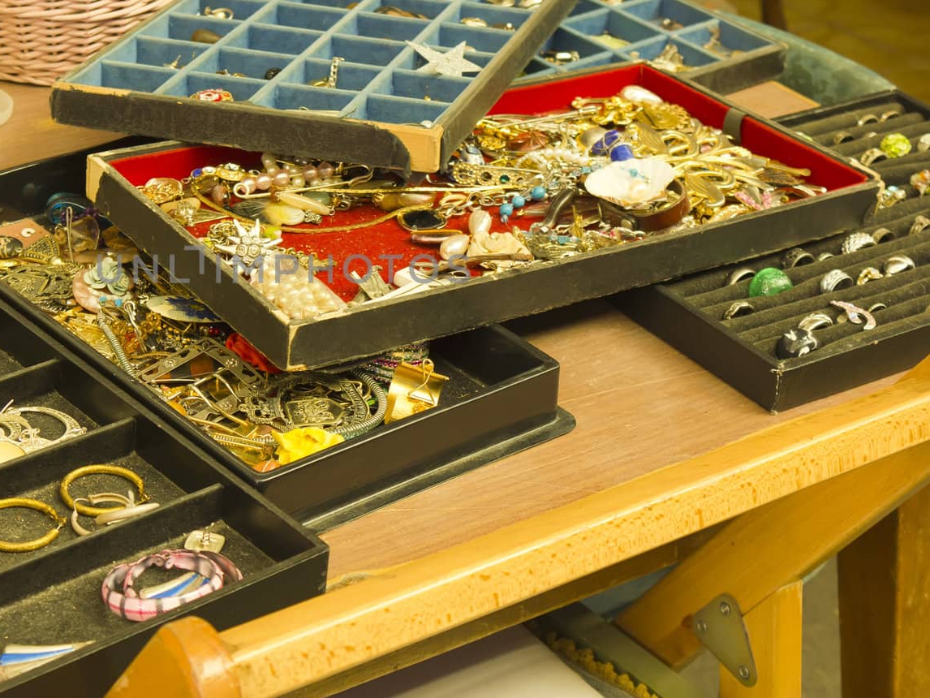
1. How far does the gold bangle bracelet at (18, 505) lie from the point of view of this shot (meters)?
Approximately 1.174 m
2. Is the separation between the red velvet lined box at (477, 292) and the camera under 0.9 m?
No
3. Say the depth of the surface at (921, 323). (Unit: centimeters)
Approximately 130.4 cm
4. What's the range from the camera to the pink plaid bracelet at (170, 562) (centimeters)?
Approximately 112.7 cm
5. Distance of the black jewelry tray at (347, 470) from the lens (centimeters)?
Approximately 117.9 cm
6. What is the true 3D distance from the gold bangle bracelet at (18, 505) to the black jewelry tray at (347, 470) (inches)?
Approximately 7.4 in
